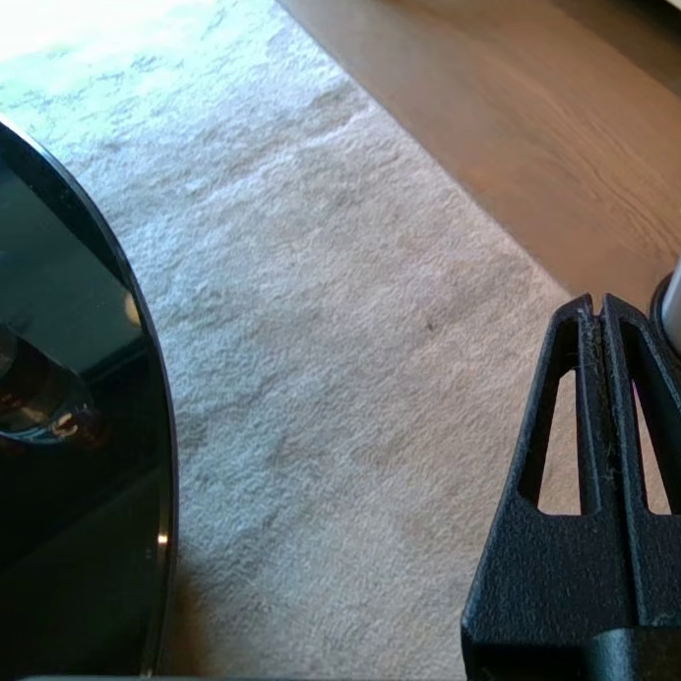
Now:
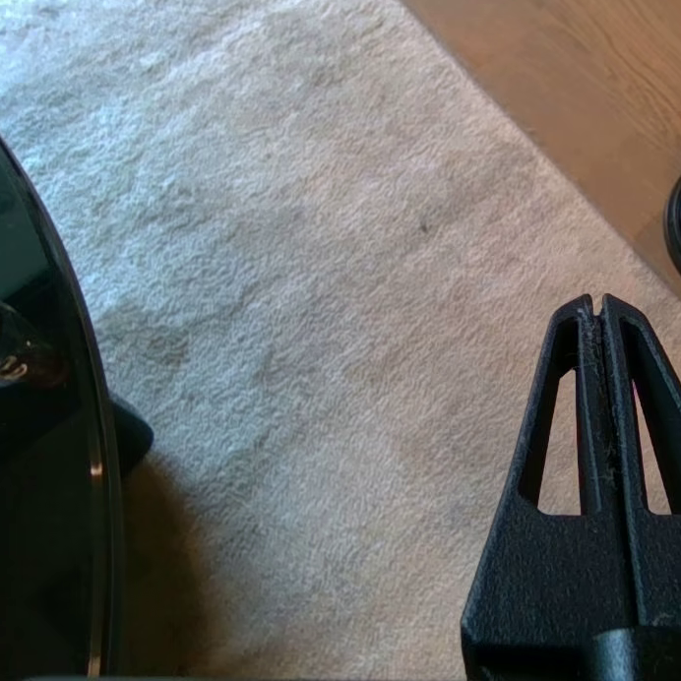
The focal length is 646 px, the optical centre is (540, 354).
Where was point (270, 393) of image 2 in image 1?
[281, 474]
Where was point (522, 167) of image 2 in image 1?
[518, 275]
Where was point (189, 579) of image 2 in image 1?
[189, 657]
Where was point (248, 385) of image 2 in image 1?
[261, 467]
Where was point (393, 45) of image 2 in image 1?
[407, 174]
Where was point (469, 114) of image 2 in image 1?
[473, 230]
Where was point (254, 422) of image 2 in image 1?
[264, 502]
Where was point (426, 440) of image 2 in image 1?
[427, 519]
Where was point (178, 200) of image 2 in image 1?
[209, 301]
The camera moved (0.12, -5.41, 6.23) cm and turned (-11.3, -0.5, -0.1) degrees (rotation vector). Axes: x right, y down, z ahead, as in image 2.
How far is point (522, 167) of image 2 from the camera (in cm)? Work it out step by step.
In image 1: (518, 275)
Lens distortion: small
Corrected for the turn = (518, 275) rotated by (11.3, 0.5, 0.1) degrees = (523, 141)
Disparity in y = 141 − 167 = -26 px
Pixels from centre = 141 − 354 = -213 px
Depth = (focal length × move down − pixels from centre × move ahead) ÷ disparity = (646 × (-5.41) − (-213) × 6.23) ÷ (-26) = (-3494.86 − (-1326.99)) ÷ (-26) = -2167.87 ÷ (-26) = 83.4 cm
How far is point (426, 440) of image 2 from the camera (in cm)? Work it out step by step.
In image 1: (427, 519)
Lens distortion: small
Corrected for the turn = (427, 519) rotated by (11.3, 0.5, 0.1) degrees = (436, 388)
Disparity in y = 388 − 440 = -52 px
Pixels from centre = 388 − 354 = 34 px
Depth = (focal length × move down − pixels from centre × move ahead) ÷ disparity = (646 × (-5.41) − 34 × 6.23) ÷ (-52) = (-3494.86 − 211.82) ÷ (-52) = -3706.68 ÷ (-52) = 71.3 cm
